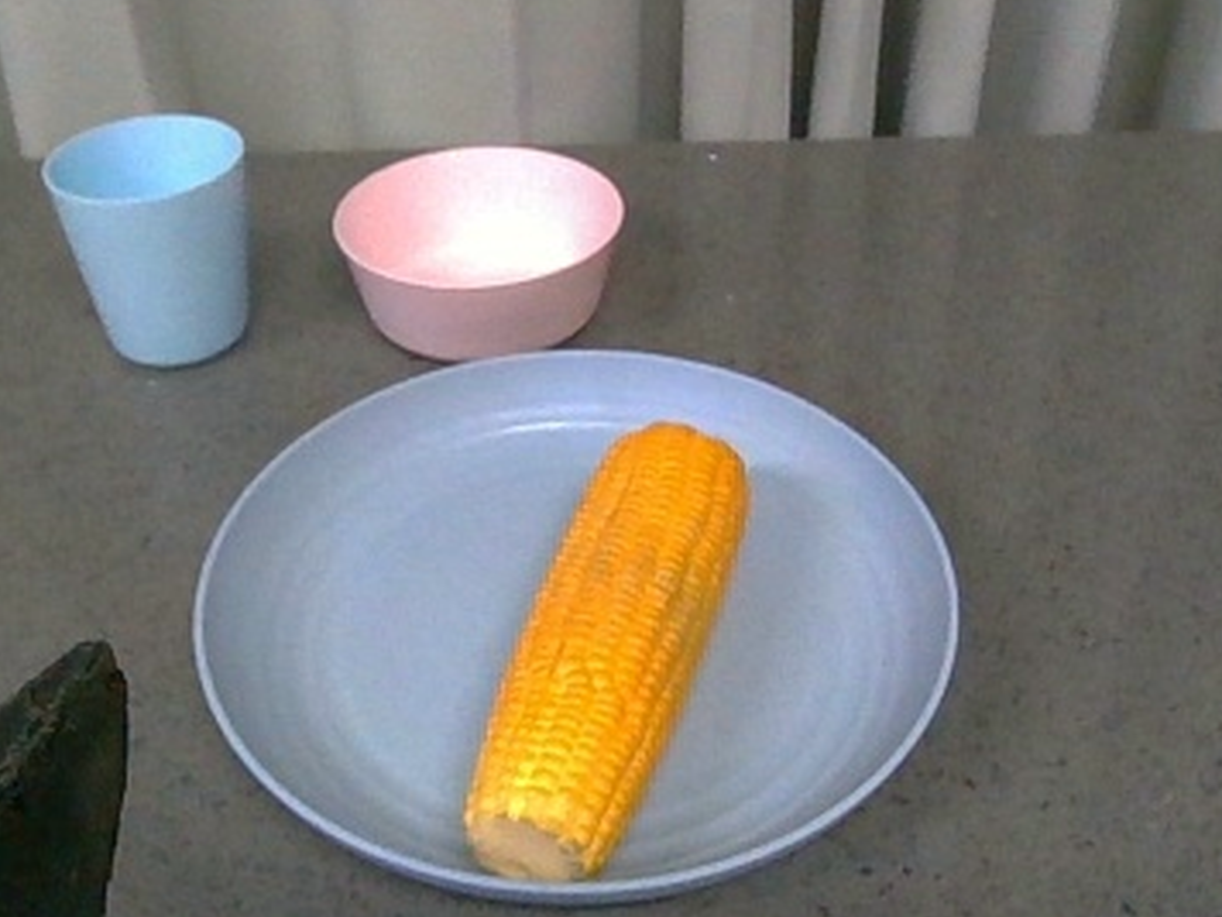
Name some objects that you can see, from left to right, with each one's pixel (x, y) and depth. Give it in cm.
- light blue cup: [149, 207]; 49.7 cm
- light blue plate: [358, 606]; 42.3 cm
- pink bowl: [451, 252]; 59.8 cm
- yellow corn cob: [595, 688]; 34.3 cm

